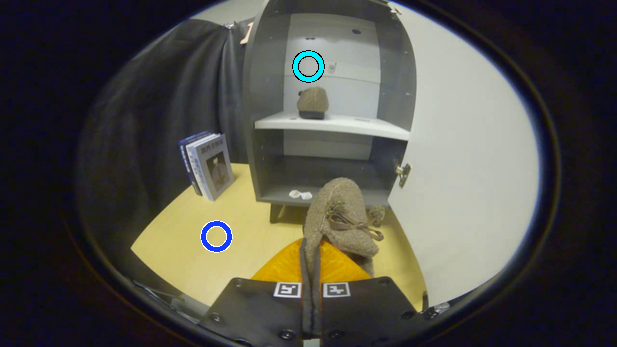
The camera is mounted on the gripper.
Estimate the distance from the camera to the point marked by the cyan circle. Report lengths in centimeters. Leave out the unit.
40.9
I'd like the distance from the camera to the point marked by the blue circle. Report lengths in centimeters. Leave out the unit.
37.3
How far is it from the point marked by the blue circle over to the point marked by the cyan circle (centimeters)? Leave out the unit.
69.4
